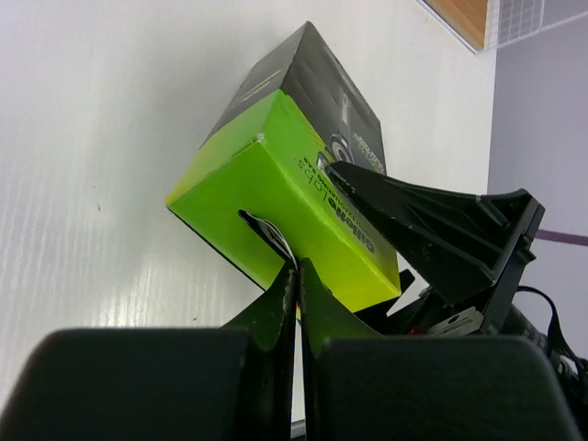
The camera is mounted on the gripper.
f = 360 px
### Where in the image can you see the black box? Answer not visible if you can't see it.
(303, 102)

### Does the gap between the lens and the white tabletop at pixel (111, 138) exceed 0.1 m? Answer not visible if you can't see it.
Yes.

